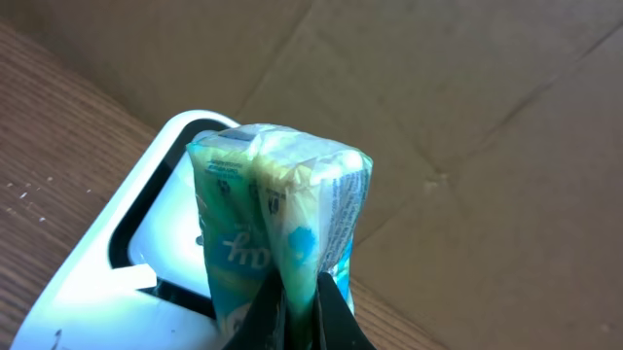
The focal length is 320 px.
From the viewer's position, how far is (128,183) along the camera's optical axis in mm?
125

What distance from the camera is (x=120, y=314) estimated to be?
10.5 centimetres

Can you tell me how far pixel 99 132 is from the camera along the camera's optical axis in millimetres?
223

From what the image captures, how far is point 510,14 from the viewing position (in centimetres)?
17.5

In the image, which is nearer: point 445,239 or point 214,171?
point 214,171

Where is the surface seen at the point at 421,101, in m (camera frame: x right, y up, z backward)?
(0.075, 0.047, -0.207)

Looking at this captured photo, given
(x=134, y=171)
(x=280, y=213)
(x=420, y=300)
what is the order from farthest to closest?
(x=420, y=300), (x=134, y=171), (x=280, y=213)

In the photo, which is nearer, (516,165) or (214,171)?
(214,171)

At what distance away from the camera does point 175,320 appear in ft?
0.36

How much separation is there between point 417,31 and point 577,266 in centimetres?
21.0

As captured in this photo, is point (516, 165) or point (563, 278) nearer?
point (516, 165)

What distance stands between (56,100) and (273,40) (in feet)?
0.52

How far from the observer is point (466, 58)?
0.19m

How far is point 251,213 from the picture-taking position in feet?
0.29

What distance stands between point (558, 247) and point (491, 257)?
45 millimetres

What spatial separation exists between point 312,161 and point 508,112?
175 mm

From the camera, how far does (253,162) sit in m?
0.08

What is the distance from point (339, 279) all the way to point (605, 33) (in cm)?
19.9

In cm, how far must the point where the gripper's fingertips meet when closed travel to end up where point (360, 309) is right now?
18.7

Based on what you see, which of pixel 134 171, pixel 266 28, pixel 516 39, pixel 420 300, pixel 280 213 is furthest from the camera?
pixel 420 300

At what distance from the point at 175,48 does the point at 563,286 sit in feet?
1.13

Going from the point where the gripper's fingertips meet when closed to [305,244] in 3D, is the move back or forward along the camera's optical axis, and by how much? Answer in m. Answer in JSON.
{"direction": "back", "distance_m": 0.017}

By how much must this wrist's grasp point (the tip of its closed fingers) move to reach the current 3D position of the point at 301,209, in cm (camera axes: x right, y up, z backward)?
(-0.2, 2.6, 1.8)

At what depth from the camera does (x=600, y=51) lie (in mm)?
174

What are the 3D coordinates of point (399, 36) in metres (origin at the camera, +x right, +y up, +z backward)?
(0.056, 0.085, -0.193)

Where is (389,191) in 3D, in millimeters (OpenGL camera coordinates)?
(62, -13, -242)

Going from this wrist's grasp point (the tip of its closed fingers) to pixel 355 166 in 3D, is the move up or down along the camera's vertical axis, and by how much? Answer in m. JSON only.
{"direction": "up", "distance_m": 0.037}
